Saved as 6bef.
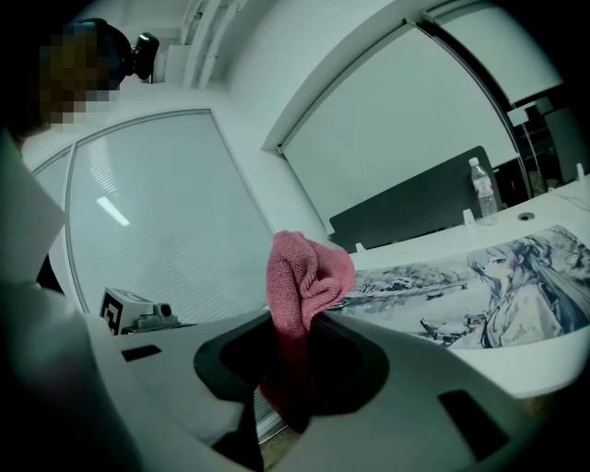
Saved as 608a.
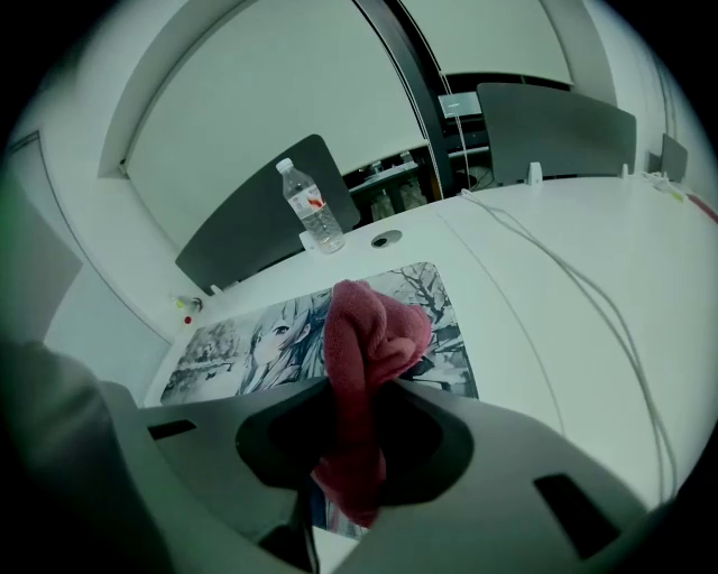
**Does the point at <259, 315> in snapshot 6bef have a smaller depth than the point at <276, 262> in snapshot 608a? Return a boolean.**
True

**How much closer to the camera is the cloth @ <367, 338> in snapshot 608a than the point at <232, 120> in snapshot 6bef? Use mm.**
841 millimetres.

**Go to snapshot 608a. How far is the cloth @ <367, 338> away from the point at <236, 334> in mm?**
385 millimetres.

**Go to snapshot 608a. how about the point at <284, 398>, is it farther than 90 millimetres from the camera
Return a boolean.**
False

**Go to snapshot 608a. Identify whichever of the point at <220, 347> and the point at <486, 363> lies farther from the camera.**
The point at <220, 347>.

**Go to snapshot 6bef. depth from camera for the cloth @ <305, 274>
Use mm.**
95 millimetres.

